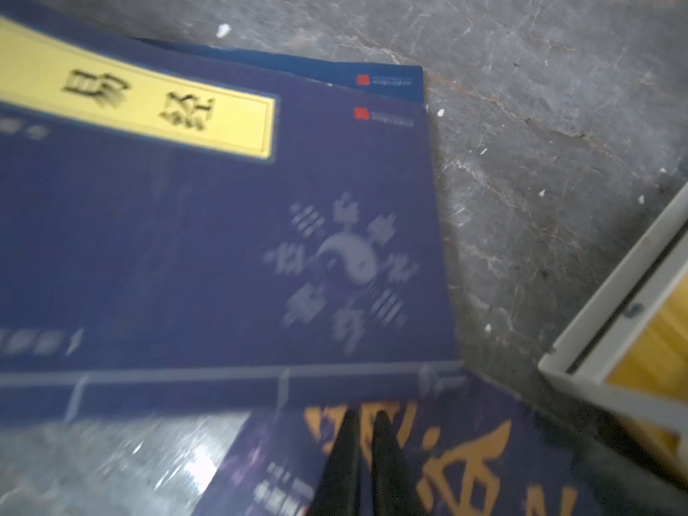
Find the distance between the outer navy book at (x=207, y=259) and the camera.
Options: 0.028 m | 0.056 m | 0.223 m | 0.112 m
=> 0.112 m
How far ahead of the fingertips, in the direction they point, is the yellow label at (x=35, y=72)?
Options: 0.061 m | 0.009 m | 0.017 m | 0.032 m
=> 0.061 m
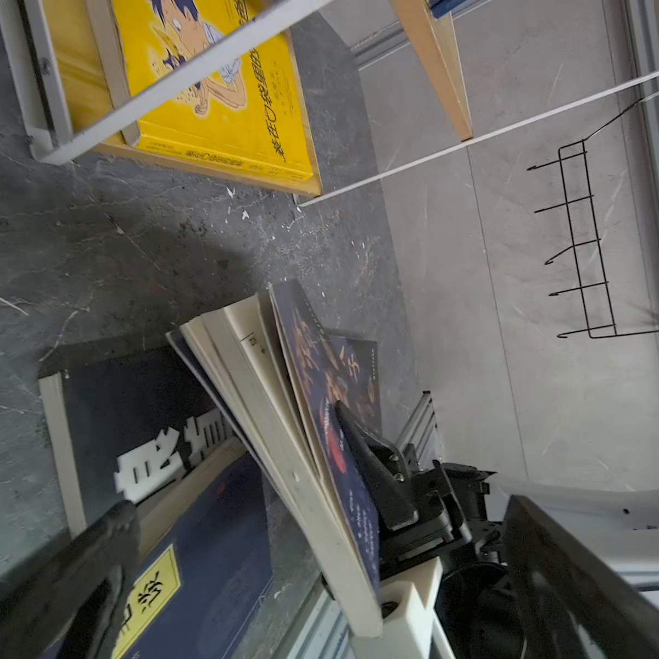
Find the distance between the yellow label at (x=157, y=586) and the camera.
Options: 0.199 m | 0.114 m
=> 0.199 m
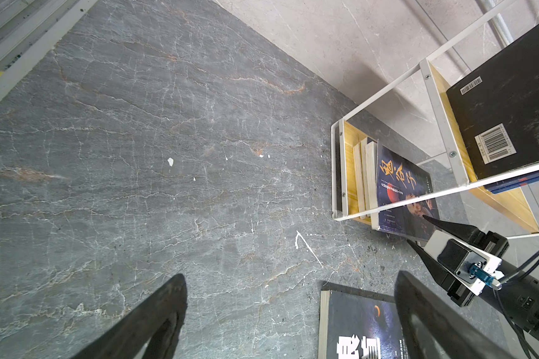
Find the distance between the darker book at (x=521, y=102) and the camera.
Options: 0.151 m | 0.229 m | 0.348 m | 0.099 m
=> 0.229 m
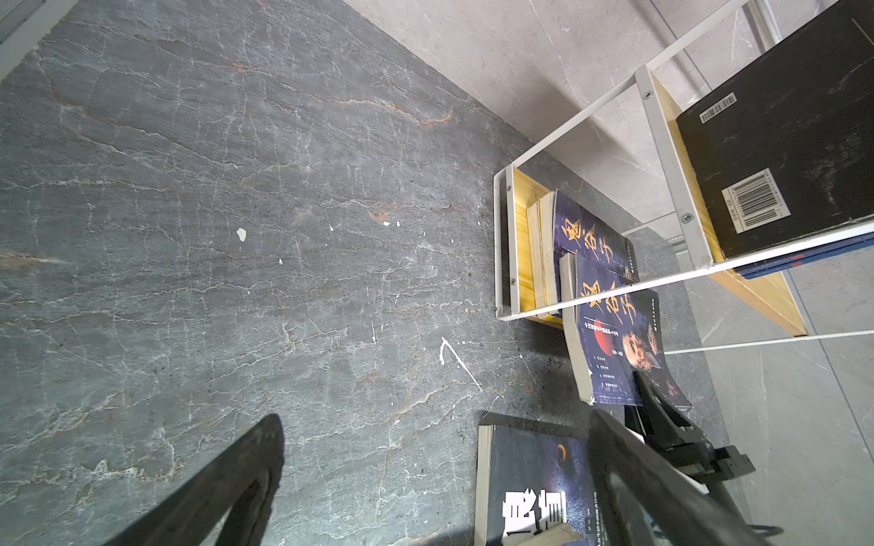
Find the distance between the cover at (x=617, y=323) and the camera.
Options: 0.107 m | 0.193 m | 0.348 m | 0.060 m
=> 0.348 m
